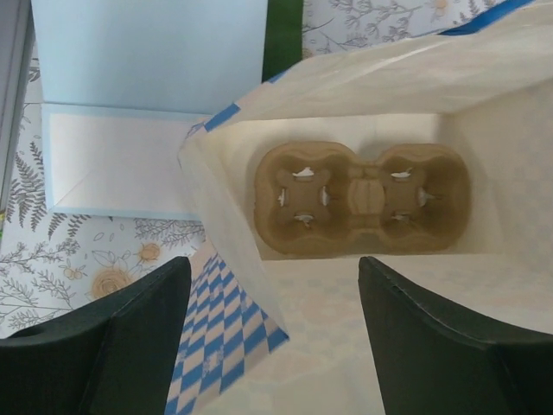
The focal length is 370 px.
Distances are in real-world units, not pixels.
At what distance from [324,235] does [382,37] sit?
22.9cm

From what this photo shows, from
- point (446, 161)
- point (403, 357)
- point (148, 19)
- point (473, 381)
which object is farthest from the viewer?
point (446, 161)

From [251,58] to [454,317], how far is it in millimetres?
332

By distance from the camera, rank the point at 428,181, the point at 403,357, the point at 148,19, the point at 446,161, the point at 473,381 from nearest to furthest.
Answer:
1. the point at 473,381
2. the point at 403,357
3. the point at 148,19
4. the point at 446,161
5. the point at 428,181

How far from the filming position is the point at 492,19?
11.3 centimetres

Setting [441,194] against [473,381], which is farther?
[441,194]

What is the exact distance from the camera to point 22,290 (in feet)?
1.27

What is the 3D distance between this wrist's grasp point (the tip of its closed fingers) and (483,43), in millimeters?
167

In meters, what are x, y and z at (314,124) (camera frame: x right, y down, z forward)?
(0.040, -0.088, 0.399)

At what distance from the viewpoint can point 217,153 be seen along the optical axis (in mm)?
377

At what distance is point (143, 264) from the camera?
0.40 meters

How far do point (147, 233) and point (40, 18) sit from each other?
8.65 inches

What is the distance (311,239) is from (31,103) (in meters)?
0.32

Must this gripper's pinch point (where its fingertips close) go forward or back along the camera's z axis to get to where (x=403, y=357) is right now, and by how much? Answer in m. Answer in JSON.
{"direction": "back", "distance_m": 0.053}

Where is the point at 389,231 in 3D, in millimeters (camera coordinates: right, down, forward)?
(116, 24, 379)

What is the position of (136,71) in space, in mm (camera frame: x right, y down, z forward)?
(-132, -129, 354)

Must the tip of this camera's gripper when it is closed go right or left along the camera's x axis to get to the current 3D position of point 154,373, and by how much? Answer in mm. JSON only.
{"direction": "left", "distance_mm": 34}

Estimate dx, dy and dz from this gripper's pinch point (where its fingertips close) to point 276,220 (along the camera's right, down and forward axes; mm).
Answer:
(0, -7, 226)

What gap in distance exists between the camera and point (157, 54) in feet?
1.15

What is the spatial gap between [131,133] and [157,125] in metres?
0.03

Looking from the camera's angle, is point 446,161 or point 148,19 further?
point 446,161

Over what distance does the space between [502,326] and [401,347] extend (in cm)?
2.9

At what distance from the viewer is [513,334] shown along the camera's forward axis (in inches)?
2.68

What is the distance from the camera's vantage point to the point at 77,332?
0.231 feet

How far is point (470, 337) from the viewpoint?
66mm

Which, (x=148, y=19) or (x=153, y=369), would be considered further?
(x=148, y=19)

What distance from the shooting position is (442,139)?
1.348ft
